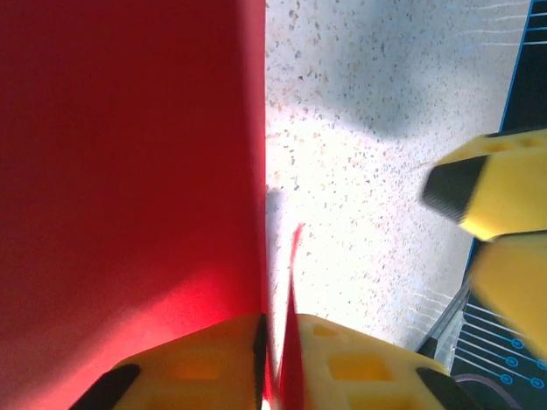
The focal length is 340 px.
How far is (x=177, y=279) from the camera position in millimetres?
104

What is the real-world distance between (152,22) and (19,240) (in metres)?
0.057

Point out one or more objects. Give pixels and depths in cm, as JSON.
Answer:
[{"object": "sheet", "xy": [124, 170], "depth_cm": 8.4}]

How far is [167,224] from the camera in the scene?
0.317 ft

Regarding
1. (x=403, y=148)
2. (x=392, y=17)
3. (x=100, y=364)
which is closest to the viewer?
(x=100, y=364)

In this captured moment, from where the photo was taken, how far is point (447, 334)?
1.708 feet

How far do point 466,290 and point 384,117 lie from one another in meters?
0.499

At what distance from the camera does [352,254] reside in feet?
0.648

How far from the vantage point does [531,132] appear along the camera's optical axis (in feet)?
0.448

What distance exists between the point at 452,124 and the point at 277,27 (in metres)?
0.236

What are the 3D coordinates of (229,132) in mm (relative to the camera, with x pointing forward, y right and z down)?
(106, -14, -23)

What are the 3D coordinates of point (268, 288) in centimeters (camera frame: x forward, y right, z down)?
(14.2, -0.2, 3.5)

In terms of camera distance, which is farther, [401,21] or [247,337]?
[401,21]

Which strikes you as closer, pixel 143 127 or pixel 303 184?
pixel 143 127

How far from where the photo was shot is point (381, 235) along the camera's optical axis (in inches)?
8.86

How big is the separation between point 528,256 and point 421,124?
177 mm

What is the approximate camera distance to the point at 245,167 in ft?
0.376

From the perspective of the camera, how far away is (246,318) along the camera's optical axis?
84mm
